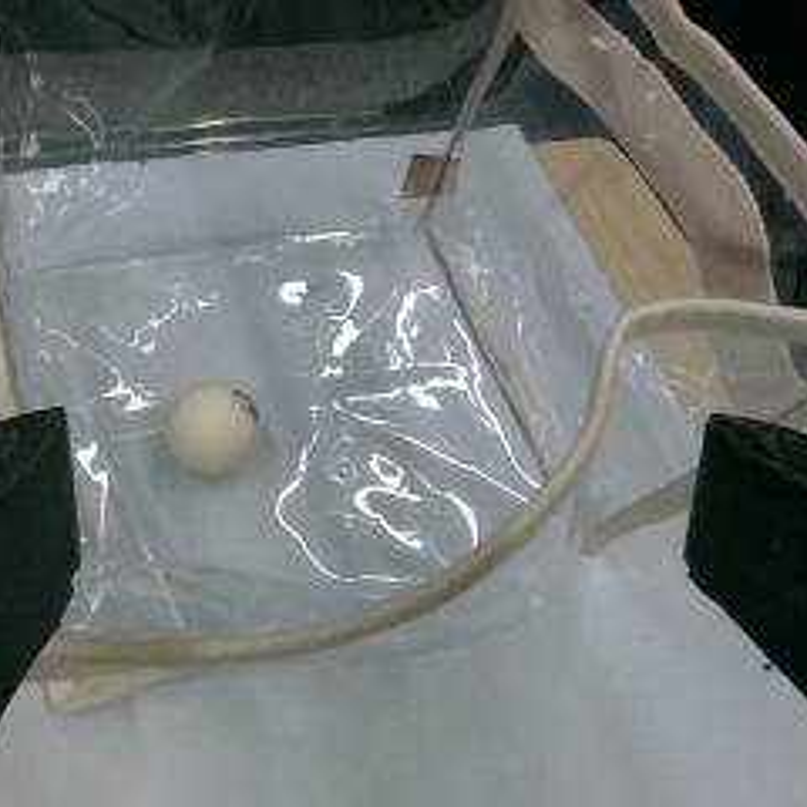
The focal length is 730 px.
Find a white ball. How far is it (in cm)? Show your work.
Pixel: (210, 435)
Endpoints: (177, 411), (255, 450)
Size in the image = √((255 − 177)² + (450 − 411)²) = 87 px
Physical size ≈ 3.9 cm
Depth = focal length × physical size / size in the image = 730 × 3.9 / 87 = 32.7 cm
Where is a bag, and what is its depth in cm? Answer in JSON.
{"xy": [462, 223], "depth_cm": 42.9}
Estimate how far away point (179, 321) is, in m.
0.365
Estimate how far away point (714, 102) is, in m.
0.195
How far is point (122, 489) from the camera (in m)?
0.319
